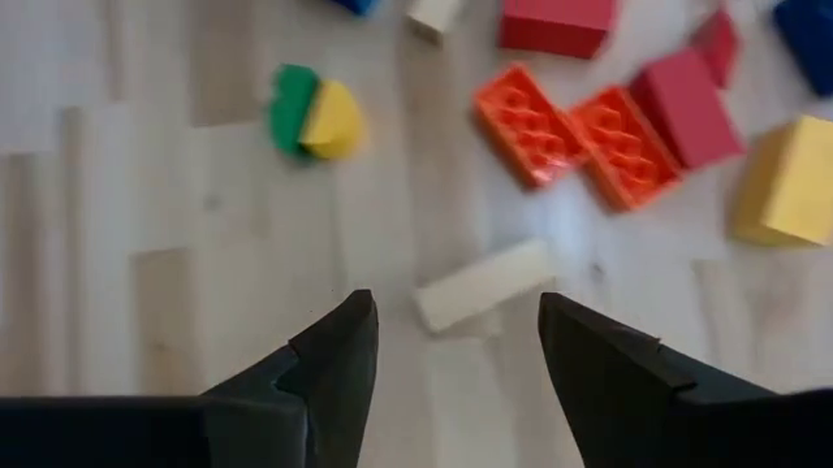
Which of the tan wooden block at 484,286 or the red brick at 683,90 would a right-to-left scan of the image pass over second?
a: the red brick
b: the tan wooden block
b
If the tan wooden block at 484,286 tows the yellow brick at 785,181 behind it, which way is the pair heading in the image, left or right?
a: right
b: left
b
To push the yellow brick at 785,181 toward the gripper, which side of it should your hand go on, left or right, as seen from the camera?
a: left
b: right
b
